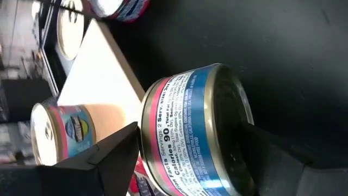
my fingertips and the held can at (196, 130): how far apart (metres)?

0.030 m in a straight line.

